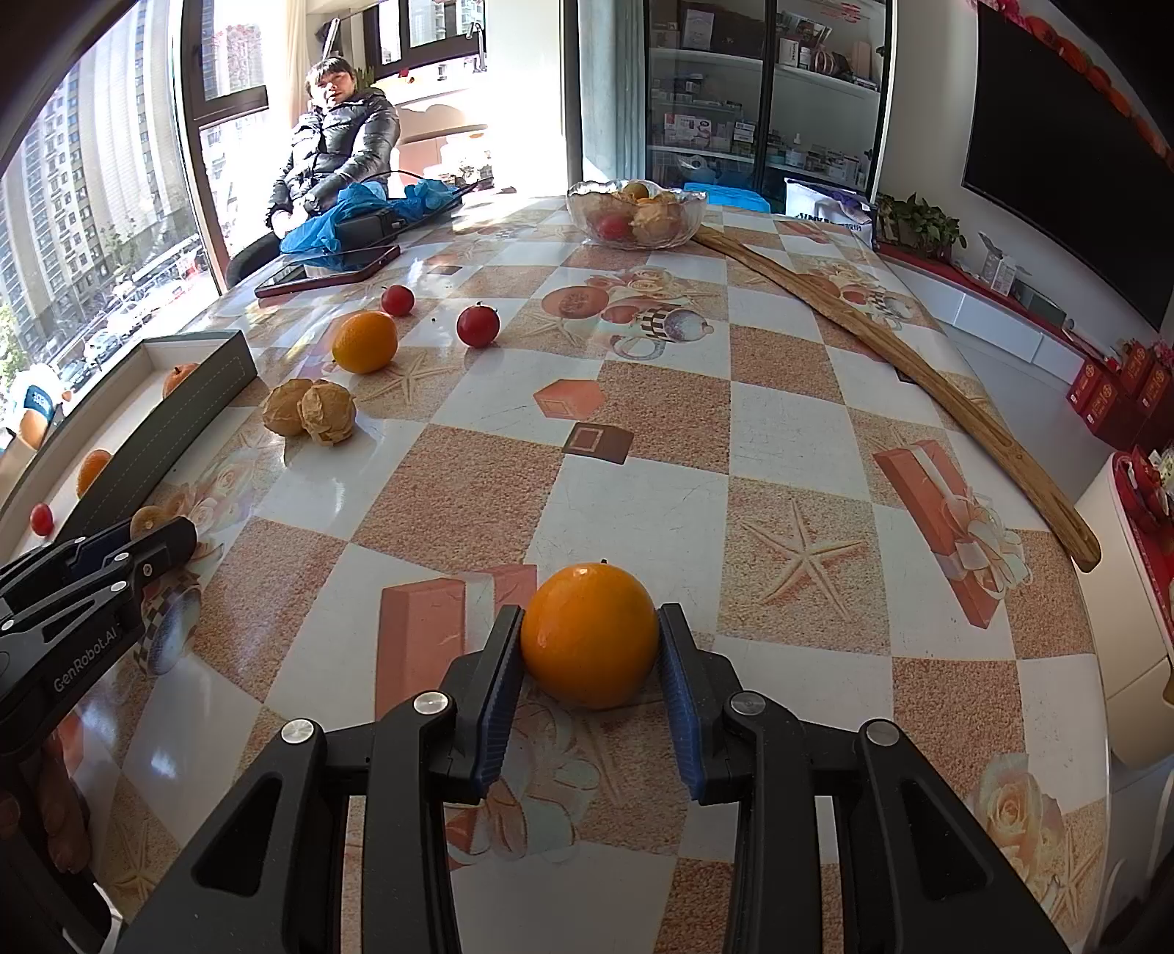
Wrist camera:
> Suppose a light puff of air blows the phone slightly toward the camera's right. Do the phone and the smooth orange fruit seen at <588, 624> end up closer together or further apart?
(A) further apart (B) closer together
B
> Seen from the camera, does reaching the phone from its right put the hand between the smooth orange fruit seen at <588, 624> and the phone?
(A) yes (B) no
A
> Which of the phone or the smooth orange fruit seen at <588, 624> would a wiper moving upward from the image's bottom border reach sooner?
(A) the smooth orange fruit (B) the phone
A
> If the camera moved only as far as the smooth orange fruit seen at <588, 624> is away, would it still fall short of the phone?
(A) no (B) yes
B
